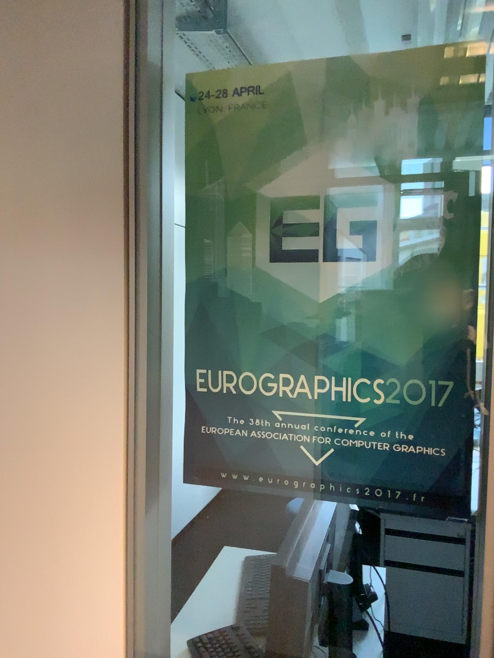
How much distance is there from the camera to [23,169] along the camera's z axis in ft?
2.52

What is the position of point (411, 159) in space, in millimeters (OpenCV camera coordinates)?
(218, -214, 720)

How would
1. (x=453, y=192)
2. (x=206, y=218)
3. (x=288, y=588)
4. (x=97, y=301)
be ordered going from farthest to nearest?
(x=288, y=588)
(x=206, y=218)
(x=97, y=301)
(x=453, y=192)

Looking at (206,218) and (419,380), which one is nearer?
(419,380)

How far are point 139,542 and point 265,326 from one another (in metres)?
0.35

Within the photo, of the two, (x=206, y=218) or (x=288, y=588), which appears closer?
(x=206, y=218)

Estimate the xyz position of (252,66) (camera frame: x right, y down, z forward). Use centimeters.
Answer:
(1, -42, 90)

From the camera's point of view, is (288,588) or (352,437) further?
(288,588)

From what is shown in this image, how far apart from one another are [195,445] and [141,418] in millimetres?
133

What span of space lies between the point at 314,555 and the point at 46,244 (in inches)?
28.9

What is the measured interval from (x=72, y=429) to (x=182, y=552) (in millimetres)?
1522

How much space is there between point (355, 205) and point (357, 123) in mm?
112

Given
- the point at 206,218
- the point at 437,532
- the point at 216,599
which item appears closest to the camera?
the point at 206,218

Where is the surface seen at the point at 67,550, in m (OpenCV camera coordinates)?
(-0.25, 0.32, 0.78)

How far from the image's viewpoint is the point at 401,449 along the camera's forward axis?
2.42ft

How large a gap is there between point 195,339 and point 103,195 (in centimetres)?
25

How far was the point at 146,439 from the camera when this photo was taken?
0.75 m

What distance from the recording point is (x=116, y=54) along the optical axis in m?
0.72

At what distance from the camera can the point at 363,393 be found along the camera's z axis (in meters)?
0.75

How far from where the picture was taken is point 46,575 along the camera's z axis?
2.59ft

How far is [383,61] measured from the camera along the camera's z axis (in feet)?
2.41

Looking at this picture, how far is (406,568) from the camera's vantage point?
1.34 meters

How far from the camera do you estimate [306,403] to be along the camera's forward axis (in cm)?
78
